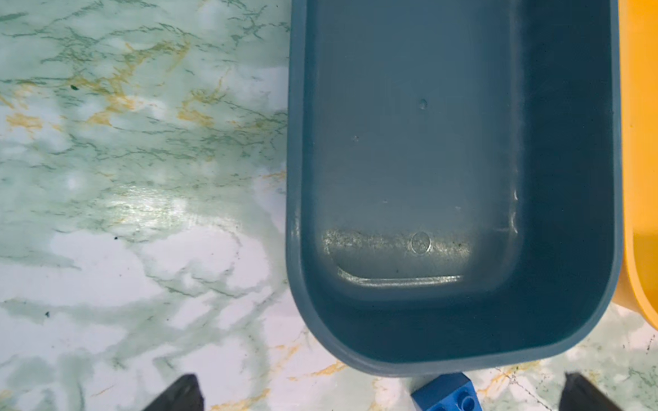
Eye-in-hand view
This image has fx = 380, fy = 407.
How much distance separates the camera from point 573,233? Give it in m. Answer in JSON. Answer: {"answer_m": 0.198}
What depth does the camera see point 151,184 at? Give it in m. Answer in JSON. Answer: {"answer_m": 0.202}
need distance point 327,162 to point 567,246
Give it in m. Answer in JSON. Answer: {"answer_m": 0.143}
